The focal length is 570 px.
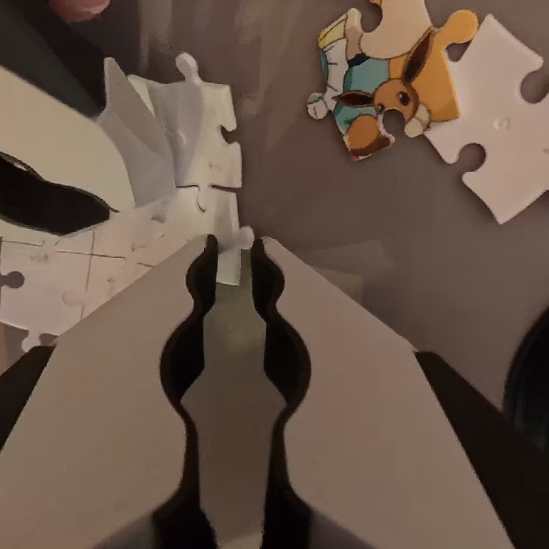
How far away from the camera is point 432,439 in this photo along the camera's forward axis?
0.080 metres

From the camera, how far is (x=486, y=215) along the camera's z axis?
125 mm

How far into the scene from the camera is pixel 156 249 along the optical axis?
17.0cm

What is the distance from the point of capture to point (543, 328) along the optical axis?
123mm

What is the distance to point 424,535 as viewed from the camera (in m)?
0.067

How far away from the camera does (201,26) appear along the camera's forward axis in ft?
0.475
